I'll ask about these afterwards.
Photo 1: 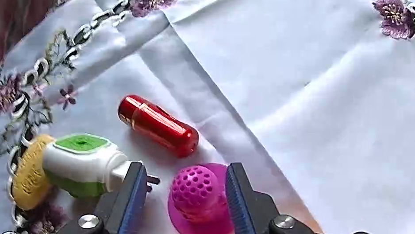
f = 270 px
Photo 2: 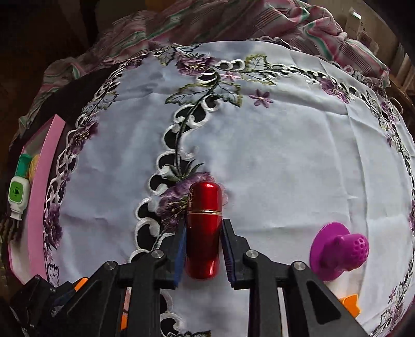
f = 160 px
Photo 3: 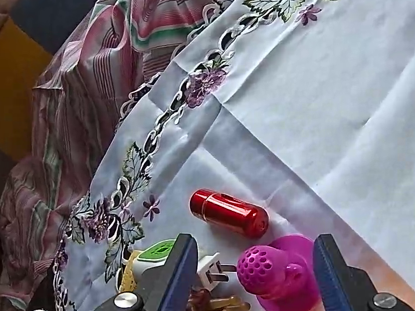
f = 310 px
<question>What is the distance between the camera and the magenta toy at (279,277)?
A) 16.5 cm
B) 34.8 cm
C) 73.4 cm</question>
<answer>A</answer>
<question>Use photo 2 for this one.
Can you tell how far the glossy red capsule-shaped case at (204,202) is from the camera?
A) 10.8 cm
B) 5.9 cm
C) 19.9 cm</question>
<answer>A</answer>
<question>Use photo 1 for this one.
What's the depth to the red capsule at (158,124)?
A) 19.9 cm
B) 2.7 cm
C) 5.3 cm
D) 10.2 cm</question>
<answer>A</answer>
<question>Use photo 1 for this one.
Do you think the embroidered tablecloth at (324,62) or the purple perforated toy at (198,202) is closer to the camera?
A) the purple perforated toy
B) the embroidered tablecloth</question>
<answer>A</answer>
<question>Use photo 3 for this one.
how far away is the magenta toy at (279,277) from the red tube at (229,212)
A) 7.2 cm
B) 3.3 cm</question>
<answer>A</answer>
